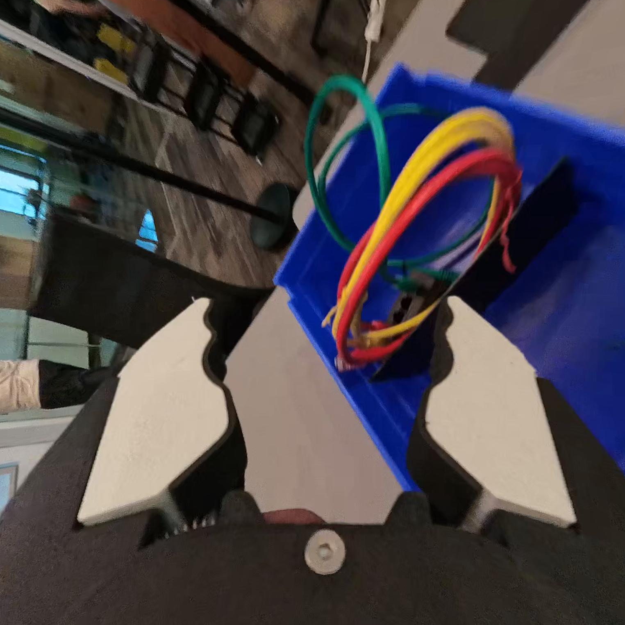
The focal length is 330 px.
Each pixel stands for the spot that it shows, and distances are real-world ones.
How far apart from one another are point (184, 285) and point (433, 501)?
0.819 metres

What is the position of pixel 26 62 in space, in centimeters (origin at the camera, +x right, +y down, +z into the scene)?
(-341.7, -300.0, 426.4)

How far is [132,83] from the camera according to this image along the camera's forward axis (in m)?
1.696

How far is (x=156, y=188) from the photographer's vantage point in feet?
12.089

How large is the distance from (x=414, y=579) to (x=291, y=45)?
249.6 cm

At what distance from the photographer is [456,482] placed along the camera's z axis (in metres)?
0.061

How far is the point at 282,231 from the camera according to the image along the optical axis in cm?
168.4

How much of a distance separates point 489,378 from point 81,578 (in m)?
0.089

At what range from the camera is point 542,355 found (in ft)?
0.786

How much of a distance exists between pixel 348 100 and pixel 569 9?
146.8 cm

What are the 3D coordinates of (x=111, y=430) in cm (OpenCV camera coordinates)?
(-4.3, 2.6, 7.3)

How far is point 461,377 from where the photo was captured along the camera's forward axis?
0.083 metres

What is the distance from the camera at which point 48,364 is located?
1903mm

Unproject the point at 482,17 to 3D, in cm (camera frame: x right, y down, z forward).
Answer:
(16.3, -27.9, 31.4)

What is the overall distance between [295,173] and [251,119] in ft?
1.799

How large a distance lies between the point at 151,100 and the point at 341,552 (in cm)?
202.5

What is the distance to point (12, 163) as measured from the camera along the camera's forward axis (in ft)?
14.412

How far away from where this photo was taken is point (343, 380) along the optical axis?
0.861ft
